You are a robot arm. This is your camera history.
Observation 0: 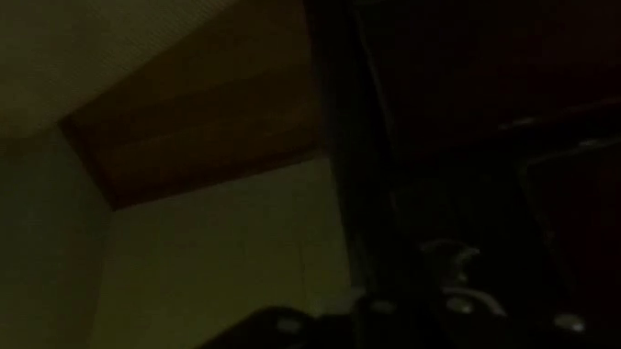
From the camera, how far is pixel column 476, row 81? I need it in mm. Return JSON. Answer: {"result_mm": 287}
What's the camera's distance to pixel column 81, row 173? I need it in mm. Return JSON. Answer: {"result_mm": 1009}
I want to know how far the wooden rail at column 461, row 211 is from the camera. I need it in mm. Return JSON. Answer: {"result_mm": 239}
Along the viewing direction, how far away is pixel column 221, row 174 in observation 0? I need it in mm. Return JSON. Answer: {"result_mm": 1085}
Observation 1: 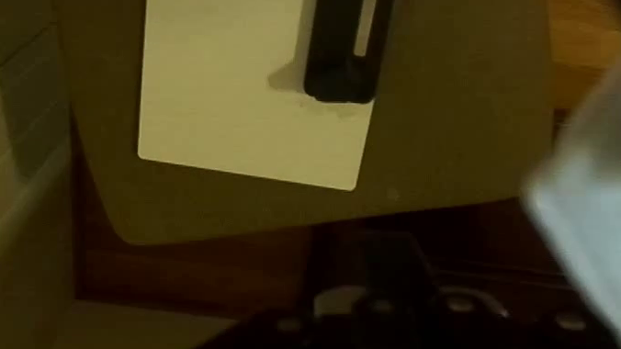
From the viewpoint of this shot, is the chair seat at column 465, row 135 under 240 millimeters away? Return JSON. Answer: {"result": false}
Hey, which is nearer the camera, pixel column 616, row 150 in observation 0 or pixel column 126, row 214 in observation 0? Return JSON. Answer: {"result": "pixel column 616, row 150 in observation 0"}
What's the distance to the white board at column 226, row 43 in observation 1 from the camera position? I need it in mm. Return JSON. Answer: {"result_mm": 555}
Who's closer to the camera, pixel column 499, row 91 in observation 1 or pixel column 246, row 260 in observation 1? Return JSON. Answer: {"result": "pixel column 499, row 91 in observation 1"}
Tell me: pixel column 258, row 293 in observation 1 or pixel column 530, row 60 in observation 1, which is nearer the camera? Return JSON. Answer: {"result": "pixel column 530, row 60 in observation 1"}
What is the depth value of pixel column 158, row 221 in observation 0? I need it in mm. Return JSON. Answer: {"result_mm": 1062}
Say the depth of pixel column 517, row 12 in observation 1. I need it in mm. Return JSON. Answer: {"result_mm": 555}
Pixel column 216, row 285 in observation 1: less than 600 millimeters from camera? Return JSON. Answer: {"result": false}
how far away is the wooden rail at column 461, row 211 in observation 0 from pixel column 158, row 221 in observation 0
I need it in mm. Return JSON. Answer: {"result_mm": 876}
